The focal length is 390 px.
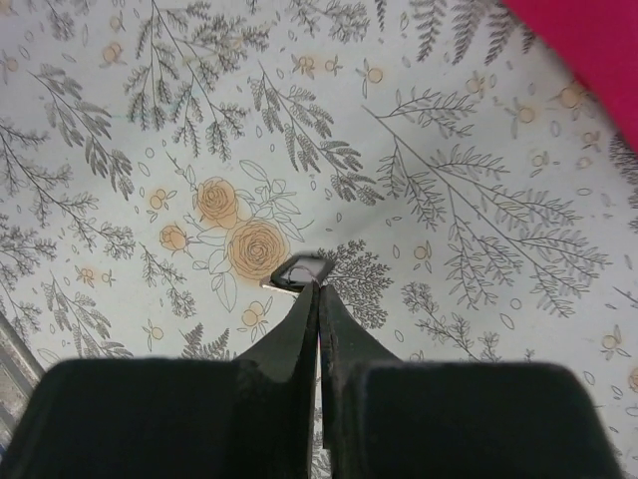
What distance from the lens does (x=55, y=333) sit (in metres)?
0.274

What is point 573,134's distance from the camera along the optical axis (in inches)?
8.45

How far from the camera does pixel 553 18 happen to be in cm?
19.8

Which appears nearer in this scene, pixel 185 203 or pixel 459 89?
pixel 459 89

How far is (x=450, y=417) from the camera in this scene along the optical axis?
3.1cm

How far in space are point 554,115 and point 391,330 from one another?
0.154 meters

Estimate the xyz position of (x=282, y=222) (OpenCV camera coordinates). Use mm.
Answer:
(-25, -14, 243)

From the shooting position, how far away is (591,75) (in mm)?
197

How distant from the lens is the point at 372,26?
226 millimetres

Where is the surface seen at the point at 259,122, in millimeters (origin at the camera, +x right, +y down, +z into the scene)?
(-39, -75, 241)

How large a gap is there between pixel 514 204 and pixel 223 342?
7.79 inches

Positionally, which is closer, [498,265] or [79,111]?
[498,265]

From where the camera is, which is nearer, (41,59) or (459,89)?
(459,89)

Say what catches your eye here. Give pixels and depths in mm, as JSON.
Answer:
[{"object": "tiny key", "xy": [301, 270], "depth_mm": 239}]

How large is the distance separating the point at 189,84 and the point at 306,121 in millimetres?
79

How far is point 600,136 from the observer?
0.698 feet

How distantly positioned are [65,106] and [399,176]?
0.226 meters

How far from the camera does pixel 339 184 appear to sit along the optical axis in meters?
0.236
